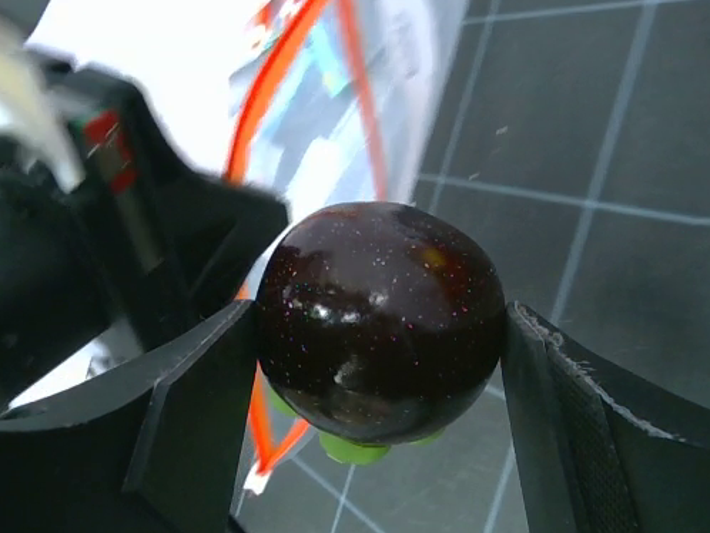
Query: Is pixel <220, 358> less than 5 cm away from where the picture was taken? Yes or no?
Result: No.
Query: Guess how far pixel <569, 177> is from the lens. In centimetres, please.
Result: 28.5 cm.
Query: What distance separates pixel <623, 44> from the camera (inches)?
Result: 10.8 in.
